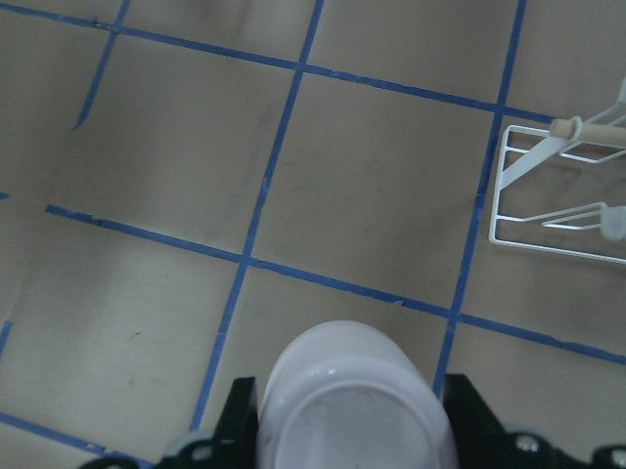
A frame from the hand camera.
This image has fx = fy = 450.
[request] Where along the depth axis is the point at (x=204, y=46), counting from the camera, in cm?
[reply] roughly 55.0 cm
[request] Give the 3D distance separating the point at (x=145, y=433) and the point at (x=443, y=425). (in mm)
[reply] roughly 445 mm
